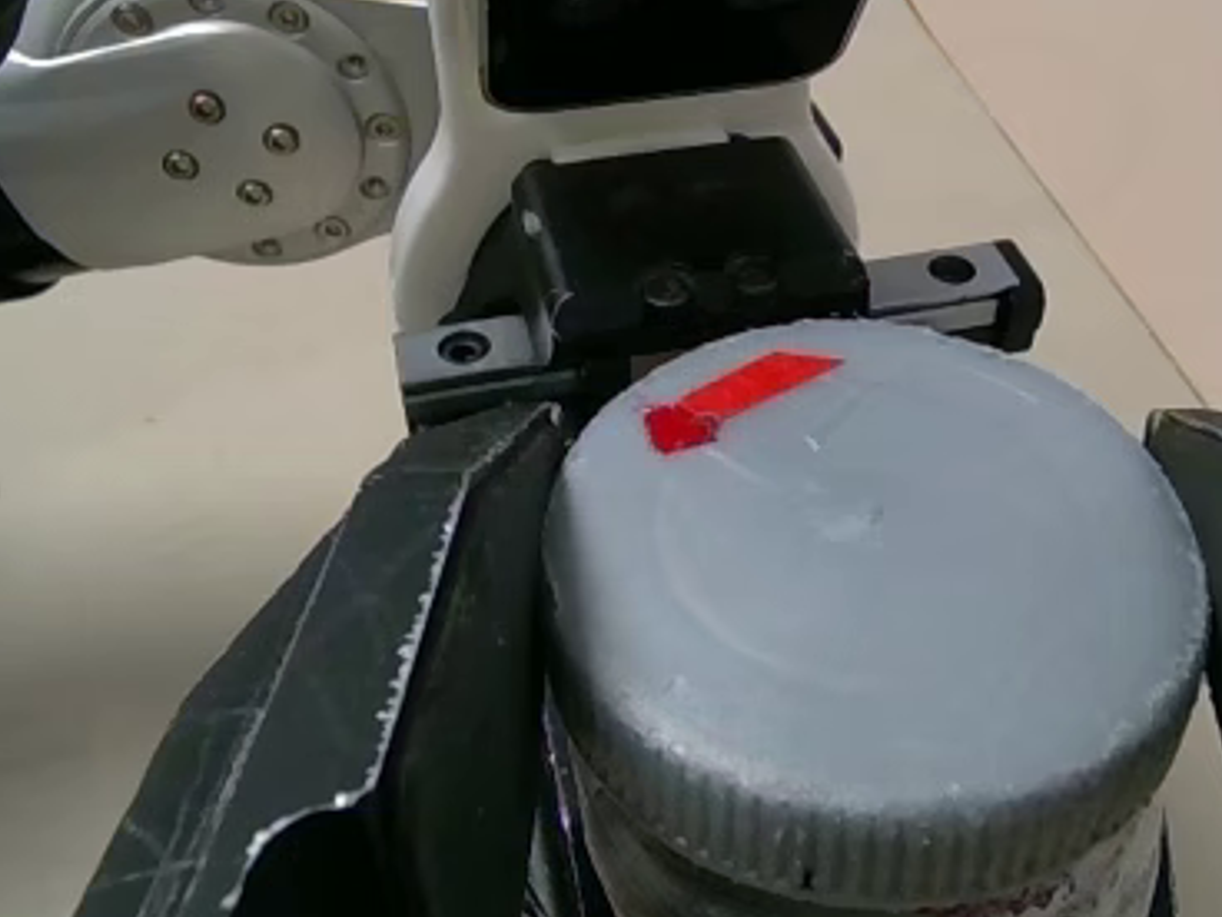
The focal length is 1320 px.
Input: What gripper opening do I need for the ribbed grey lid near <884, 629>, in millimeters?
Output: 43mm
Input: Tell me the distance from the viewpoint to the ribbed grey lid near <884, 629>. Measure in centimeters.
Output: 8.5cm
